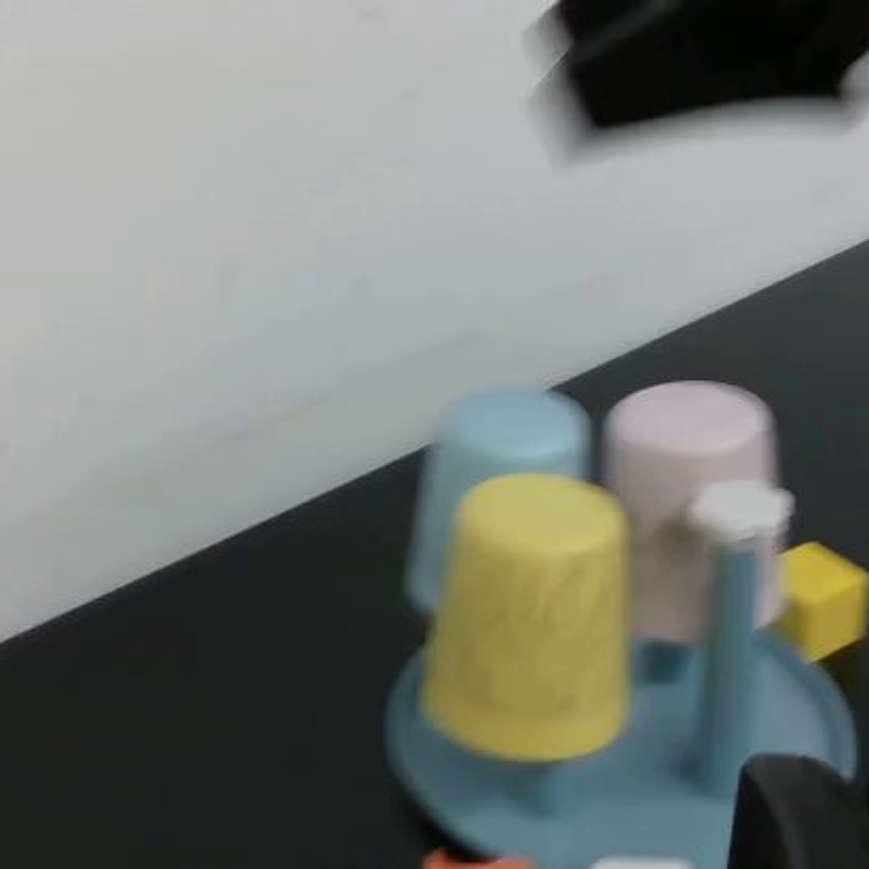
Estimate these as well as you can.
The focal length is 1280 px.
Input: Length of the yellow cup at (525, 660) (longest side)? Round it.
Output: Approximately 0.11 m.
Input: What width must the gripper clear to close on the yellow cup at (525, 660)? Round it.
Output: Approximately 0.07 m.
